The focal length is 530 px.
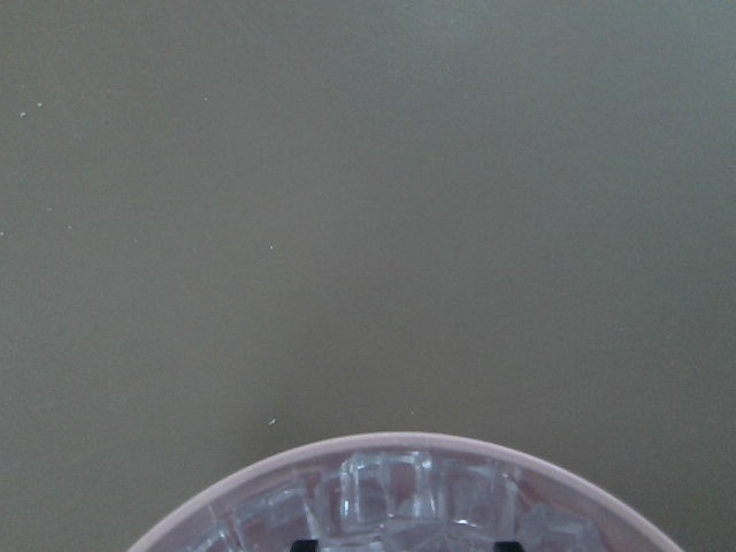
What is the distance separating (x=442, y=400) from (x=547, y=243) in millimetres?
88

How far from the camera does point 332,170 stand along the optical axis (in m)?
0.259

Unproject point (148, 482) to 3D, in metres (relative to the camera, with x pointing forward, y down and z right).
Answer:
(0.230, 0.088, -0.095)

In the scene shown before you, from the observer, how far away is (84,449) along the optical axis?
9.21 inches

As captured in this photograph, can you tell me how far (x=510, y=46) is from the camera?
0.891ft

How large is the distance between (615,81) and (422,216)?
12.0cm

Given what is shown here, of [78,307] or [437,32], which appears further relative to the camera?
[437,32]

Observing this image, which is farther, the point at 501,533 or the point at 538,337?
the point at 538,337

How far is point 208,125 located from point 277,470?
18.6cm

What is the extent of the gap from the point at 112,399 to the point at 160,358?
0.027m

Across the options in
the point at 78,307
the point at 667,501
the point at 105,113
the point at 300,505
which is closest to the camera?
the point at 300,505

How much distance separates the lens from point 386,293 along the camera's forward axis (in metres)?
0.245

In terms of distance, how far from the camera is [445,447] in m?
0.150

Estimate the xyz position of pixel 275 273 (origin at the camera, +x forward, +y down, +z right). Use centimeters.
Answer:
(24.9, -0.3, -4.3)

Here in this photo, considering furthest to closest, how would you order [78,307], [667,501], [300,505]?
[78,307]
[667,501]
[300,505]

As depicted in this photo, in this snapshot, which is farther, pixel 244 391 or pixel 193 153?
pixel 193 153

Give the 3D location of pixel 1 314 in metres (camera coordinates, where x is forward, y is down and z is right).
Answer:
(0.249, 0.017, -0.171)

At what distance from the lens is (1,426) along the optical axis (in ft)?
0.778

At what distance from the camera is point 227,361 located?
0.241 m

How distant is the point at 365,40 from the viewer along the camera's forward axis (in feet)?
0.900

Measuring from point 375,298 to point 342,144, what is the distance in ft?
0.258

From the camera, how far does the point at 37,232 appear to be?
257mm
